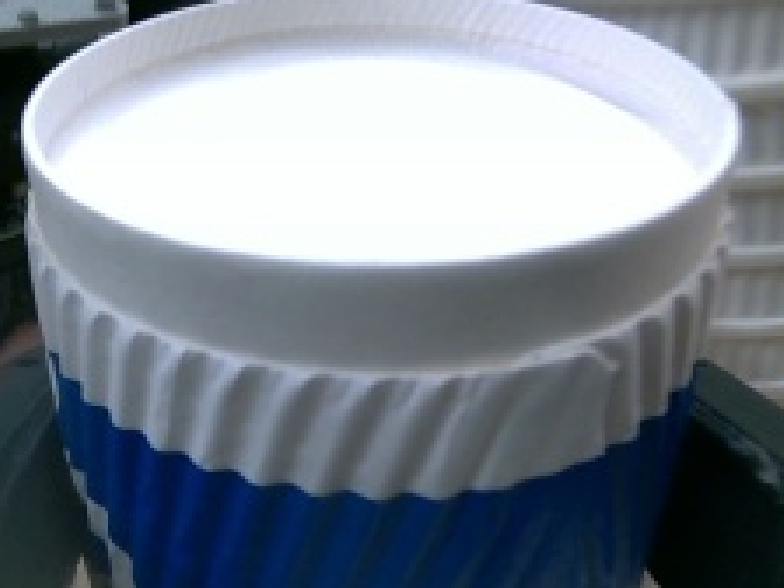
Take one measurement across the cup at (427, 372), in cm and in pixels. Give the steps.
Physical size ≈ 5.3 cm
Edges: (50, 372), (691, 372)
Size in pixels = 691 - 50 = 641 px
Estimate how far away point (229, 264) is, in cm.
5.0
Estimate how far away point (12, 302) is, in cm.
19.0
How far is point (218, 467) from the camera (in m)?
0.056
